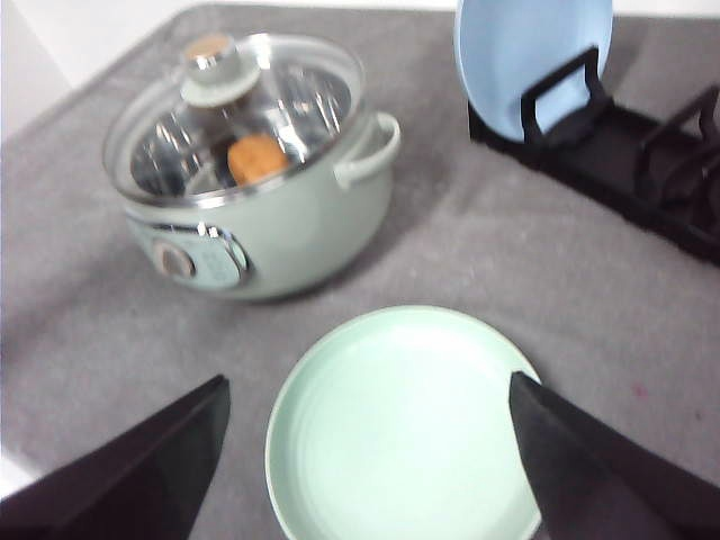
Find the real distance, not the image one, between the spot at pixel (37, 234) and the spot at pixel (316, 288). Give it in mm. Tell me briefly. Around 394 millimeters.
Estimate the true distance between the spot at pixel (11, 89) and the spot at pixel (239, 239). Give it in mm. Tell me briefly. Roughly 1381 millimeters.
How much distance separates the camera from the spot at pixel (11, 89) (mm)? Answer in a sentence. I'd say 1372 millimeters.
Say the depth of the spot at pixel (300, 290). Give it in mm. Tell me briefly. 461 millimeters, roughly.
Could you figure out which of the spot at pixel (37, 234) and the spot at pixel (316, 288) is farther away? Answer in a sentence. The spot at pixel (37, 234) is the farther one.
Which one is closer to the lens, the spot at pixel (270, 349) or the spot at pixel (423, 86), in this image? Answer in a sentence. Pretty sure it's the spot at pixel (270, 349).
